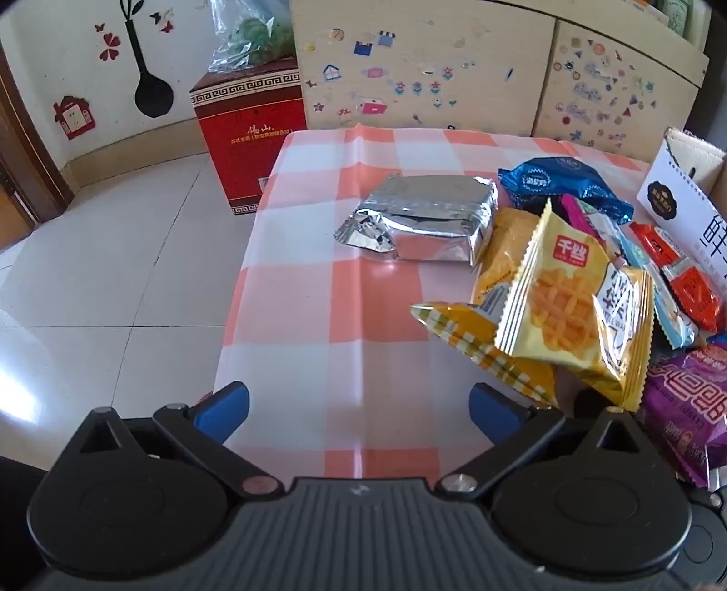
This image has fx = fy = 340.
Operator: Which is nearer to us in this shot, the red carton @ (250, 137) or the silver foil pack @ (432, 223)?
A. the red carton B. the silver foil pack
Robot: B.
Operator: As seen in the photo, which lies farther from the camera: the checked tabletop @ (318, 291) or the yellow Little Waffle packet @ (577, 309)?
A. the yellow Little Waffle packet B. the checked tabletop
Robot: B.
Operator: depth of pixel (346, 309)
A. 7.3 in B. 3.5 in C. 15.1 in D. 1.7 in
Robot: A.
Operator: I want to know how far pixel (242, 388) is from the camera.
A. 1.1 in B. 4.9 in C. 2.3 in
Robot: B.
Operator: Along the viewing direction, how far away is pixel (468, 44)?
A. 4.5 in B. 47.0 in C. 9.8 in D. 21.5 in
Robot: C.
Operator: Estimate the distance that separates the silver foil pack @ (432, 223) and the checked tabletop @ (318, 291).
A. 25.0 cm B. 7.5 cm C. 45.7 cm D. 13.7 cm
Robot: B.
